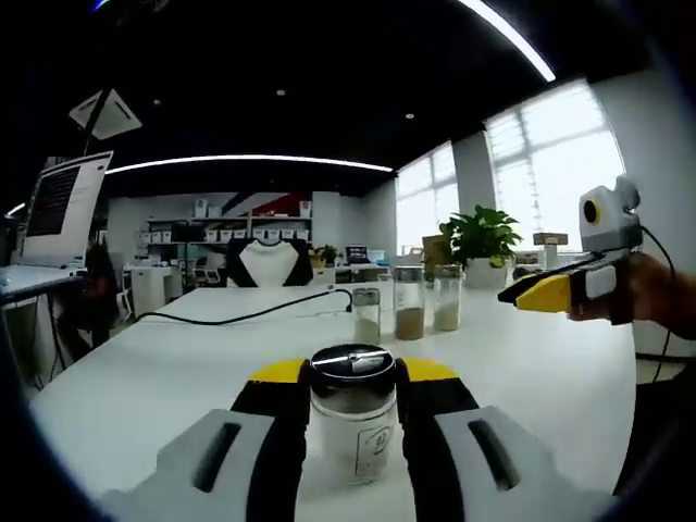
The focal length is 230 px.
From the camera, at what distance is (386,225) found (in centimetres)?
494.2

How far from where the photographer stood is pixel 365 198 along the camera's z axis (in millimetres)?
5827

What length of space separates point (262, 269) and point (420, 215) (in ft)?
10.87

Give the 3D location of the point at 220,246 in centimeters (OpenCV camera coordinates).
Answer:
(-302.9, -29.4, 451.4)

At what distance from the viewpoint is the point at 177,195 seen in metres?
4.14

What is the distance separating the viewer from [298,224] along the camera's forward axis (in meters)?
5.19

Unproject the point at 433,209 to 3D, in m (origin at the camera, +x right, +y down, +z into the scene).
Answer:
(1.288, -0.823, 3.556)

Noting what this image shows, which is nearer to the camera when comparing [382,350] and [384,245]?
[382,350]

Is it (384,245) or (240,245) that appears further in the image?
(384,245)

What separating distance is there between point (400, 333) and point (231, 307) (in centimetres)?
49.7

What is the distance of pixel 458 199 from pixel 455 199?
12.2 cm

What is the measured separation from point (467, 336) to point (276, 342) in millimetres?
335

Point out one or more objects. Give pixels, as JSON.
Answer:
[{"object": "desk", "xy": [163, 381]}]

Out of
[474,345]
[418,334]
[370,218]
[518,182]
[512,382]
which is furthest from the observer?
[370,218]

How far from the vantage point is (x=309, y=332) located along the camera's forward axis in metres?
0.42

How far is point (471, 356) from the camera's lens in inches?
10.94

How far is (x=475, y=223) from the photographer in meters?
0.93

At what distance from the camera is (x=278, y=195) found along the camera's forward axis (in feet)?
16.81
